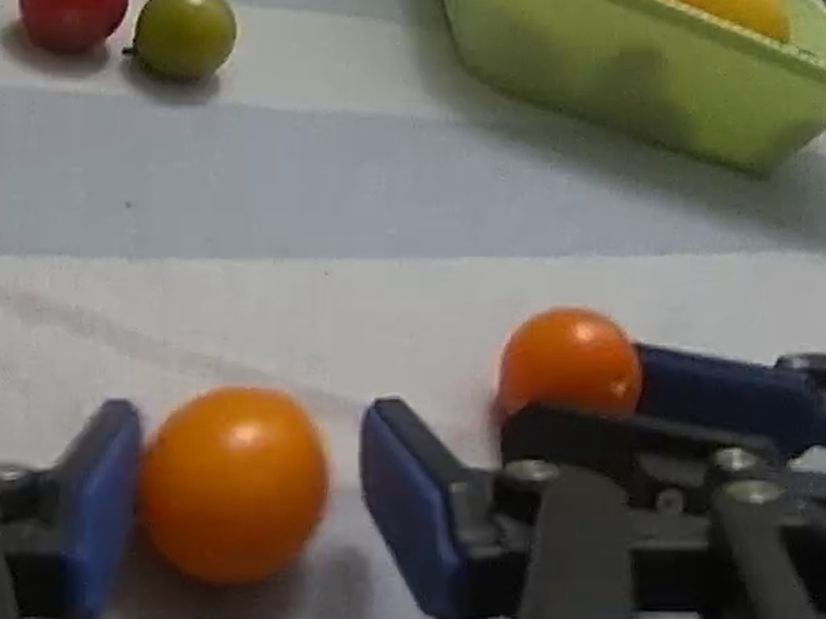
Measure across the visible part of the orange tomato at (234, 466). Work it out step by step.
Physical size ~ 3.1 cm
Edge pixels: (234, 387), (234, 587)
Size in pixels = 587 - 387 = 200 px
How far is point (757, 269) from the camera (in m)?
0.288
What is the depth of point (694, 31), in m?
0.294
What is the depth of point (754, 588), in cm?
7.3
